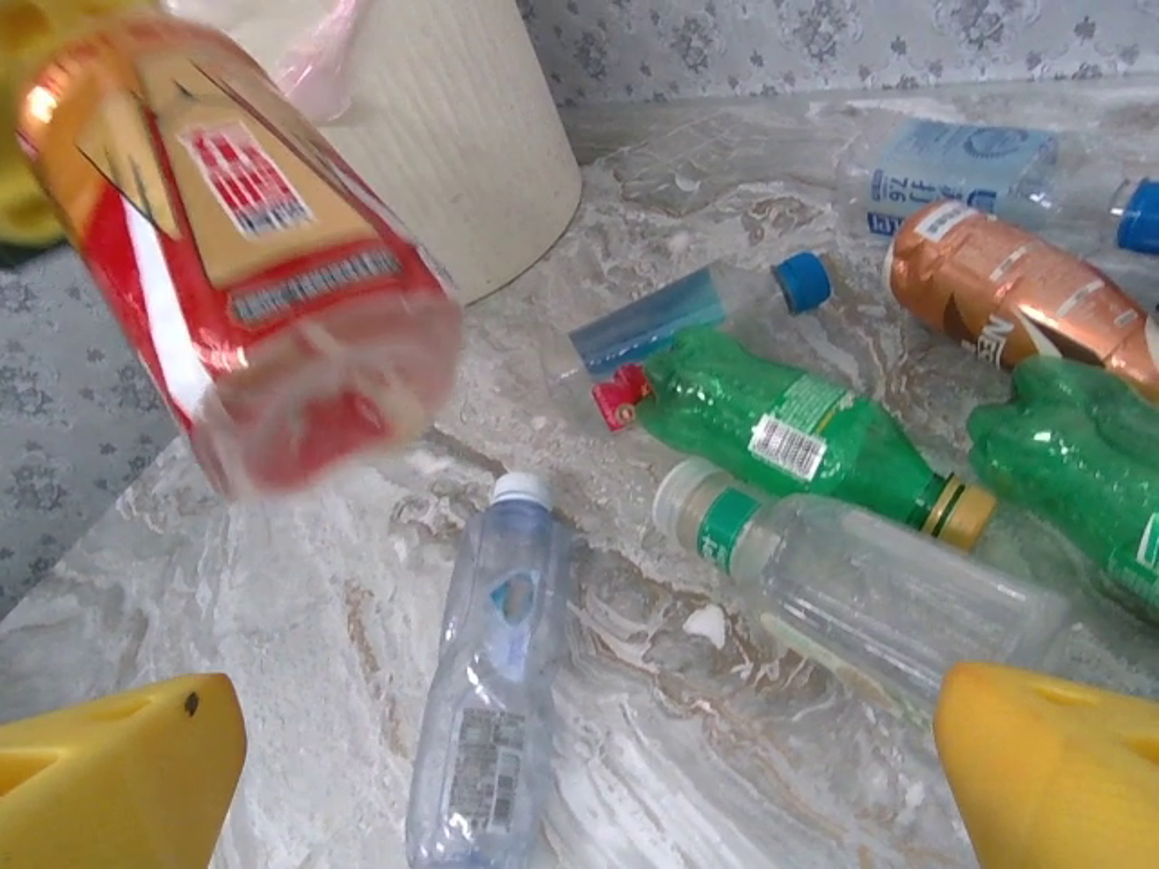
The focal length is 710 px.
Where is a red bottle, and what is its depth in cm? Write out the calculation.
Pixel: (236, 236)
Edge pixels: (113, 309), (352, 170)
Size in the image = sqrt((352 - 113)**2 + (309 - 170)**2) = 276 px
True size ~ 5.1 cm
Distance = focal length * true size / size in the image = 710 * 5.1 / 276 = 13.1 cm
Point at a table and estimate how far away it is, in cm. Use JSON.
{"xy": [308, 544], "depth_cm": 47.0}
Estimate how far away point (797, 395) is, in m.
0.307
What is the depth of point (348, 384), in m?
0.132
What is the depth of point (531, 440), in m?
0.445
